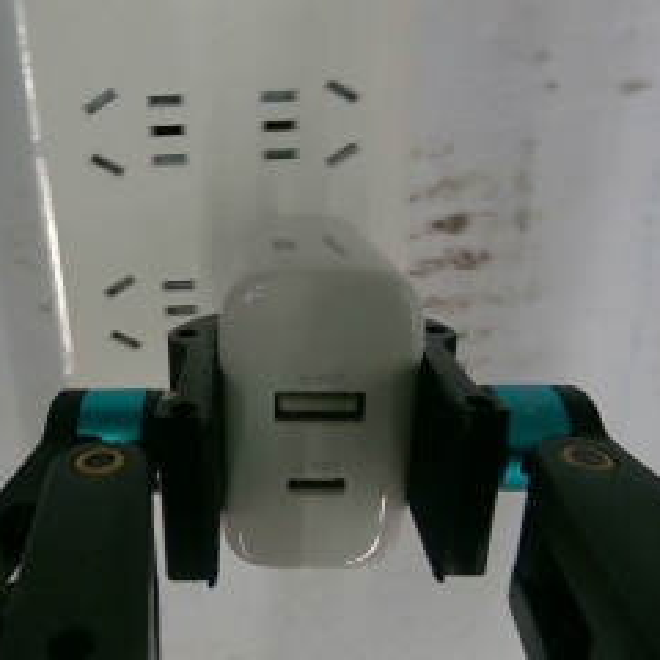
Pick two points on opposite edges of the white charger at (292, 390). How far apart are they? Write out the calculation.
Actual size: about 2.9 cm
Edges: (224, 390), (413, 390)
Apparent size = 413 - 224 = 189 px
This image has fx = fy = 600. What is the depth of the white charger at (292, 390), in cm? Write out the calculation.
Distance = focal length * actual size / apparent size = 600 * 2.9 / 189 = 9.2 cm
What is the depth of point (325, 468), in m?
0.095
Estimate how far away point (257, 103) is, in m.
0.132
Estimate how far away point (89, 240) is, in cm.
13.9
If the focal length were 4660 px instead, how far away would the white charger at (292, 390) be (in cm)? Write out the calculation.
Distance = focal length * actual size / apparent size = 4660 * 2.9 / 189 = 71.5 cm
